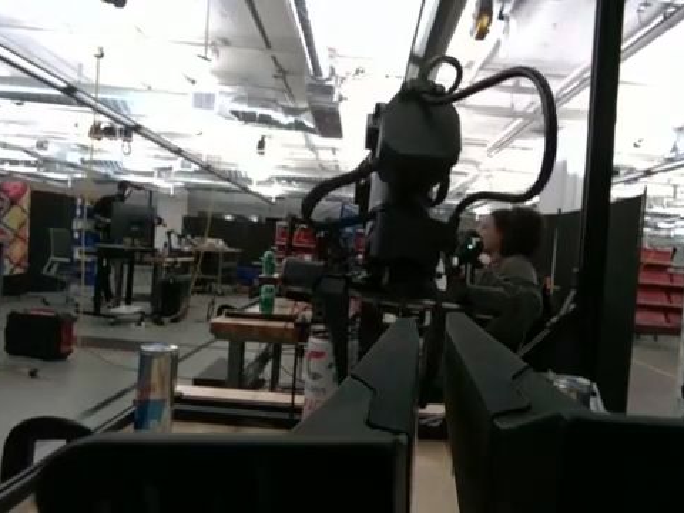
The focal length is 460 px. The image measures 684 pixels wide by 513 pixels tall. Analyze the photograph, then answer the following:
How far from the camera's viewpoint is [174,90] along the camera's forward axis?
17.091 ft

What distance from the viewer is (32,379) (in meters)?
3.61

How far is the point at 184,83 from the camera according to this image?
507.4cm

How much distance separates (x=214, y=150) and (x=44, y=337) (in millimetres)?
2612

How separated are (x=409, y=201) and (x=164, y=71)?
5.18m

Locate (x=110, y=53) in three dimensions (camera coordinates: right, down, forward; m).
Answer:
(-2.209, -1.946, 4.578)

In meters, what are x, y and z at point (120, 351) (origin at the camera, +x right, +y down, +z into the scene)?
(-2.094, 0.902, 4.519)

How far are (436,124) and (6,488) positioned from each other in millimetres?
576

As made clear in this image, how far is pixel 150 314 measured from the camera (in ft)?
18.48

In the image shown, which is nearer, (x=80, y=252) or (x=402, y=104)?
(x=402, y=104)

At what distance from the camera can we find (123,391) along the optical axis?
3.48 m

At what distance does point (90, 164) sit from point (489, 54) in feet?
14.77

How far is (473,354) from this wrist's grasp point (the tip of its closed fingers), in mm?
24

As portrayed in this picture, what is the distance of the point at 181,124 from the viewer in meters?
5.45

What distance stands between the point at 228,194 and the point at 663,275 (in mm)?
5263

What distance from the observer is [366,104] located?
482.6cm

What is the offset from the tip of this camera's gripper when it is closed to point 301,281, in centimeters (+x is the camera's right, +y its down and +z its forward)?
(-4.9, -0.1, 25.4)

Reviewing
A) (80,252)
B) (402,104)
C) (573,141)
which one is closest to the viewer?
(402,104)

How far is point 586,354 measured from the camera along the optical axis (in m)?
0.75

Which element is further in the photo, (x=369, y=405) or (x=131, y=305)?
(x=131, y=305)

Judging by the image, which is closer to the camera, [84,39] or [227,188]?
[84,39]

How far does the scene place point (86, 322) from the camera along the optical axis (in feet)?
17.66

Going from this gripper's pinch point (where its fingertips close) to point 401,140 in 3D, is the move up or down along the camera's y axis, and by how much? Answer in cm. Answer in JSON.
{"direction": "up", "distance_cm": 10.4}

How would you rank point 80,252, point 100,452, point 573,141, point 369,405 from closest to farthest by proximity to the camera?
1. point 100,452
2. point 369,405
3. point 573,141
4. point 80,252

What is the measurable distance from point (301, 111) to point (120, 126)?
2072mm

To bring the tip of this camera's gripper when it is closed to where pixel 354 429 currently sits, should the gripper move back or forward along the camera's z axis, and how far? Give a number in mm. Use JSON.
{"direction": "back", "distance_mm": 48}

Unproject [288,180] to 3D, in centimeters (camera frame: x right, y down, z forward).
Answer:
(-61.9, -89.9, 552.6)
